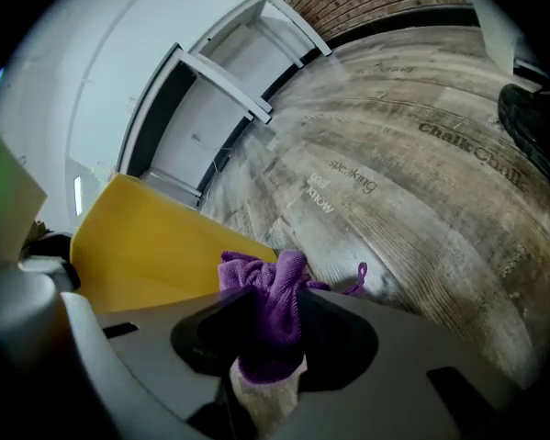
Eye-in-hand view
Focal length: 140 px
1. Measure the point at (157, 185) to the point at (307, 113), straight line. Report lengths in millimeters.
1633 mm
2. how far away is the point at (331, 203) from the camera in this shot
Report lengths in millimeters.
239 mm
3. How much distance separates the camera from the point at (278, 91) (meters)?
1.118 m
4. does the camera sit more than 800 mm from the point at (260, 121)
yes
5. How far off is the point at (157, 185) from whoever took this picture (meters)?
1.247 m
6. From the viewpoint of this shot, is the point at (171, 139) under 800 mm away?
no
